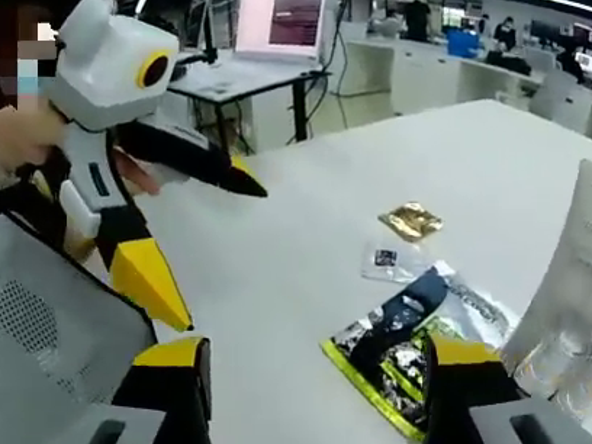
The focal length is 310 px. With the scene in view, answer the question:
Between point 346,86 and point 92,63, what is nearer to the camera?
point 92,63

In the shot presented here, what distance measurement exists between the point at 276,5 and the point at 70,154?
0.679m

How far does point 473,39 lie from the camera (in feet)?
6.442

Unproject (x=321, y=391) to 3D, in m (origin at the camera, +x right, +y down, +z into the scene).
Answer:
(0.017, 0.130, 0.209)

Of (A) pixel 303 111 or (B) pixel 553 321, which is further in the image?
(A) pixel 303 111

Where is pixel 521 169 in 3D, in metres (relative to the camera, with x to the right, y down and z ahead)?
(0.430, -0.096, 0.466)

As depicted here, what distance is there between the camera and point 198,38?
42.41 inches

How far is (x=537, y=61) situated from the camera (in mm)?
2079

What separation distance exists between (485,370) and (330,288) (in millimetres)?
225

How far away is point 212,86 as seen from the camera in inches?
21.24

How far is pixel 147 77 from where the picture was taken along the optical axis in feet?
0.525

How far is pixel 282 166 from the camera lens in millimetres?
515

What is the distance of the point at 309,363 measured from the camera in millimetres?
230

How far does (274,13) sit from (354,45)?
120.73 inches

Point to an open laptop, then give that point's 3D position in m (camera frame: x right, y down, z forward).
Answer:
(285, 7), at (-0.034, -0.494, 0.588)

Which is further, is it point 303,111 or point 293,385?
point 303,111

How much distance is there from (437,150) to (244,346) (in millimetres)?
498

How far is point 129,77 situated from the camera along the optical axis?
0.487ft
